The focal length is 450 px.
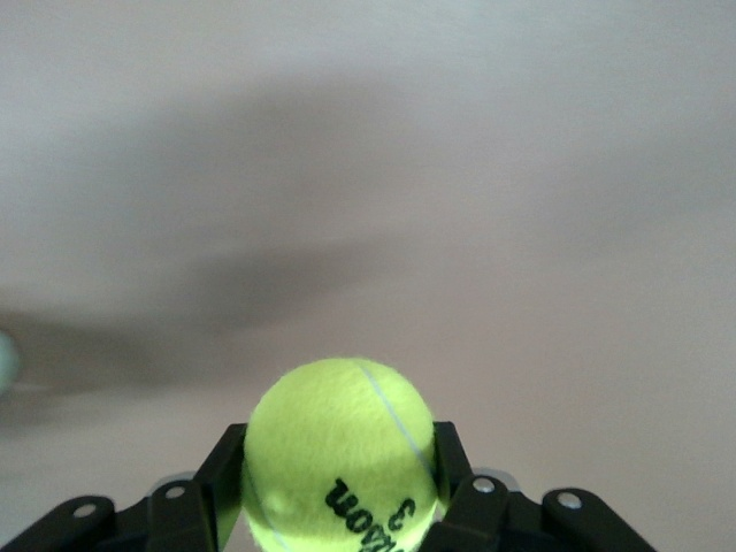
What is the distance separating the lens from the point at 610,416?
0.45 m

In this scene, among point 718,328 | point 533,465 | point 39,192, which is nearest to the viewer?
point 39,192

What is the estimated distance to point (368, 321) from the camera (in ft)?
1.28

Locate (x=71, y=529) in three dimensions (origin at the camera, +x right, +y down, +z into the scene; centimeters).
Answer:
(-6.5, 5.5, 9.6)

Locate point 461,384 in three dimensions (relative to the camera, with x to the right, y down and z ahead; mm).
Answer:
(87, 102, 424)

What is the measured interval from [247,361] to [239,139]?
0.648 ft

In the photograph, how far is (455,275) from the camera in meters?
0.37

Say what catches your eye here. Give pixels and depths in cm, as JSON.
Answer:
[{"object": "tennis ball", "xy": [343, 454], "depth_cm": 13.1}]

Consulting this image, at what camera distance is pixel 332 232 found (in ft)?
1.16

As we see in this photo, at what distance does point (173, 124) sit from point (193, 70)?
41 mm

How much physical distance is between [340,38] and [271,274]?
0.604 ft

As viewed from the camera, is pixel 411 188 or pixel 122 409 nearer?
pixel 411 188

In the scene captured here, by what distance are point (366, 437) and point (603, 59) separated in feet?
1.00

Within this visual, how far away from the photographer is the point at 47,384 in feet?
1.37

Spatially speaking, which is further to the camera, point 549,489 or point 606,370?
point 549,489

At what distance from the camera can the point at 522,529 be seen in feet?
0.33

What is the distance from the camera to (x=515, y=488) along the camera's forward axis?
1.601ft

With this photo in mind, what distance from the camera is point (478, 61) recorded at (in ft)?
0.99
